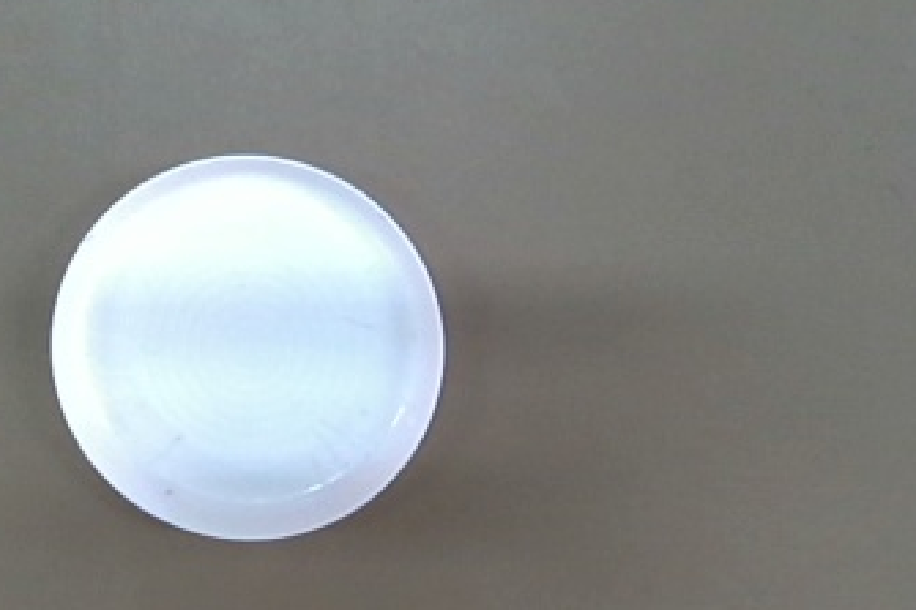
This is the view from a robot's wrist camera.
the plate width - 7.3 inches.
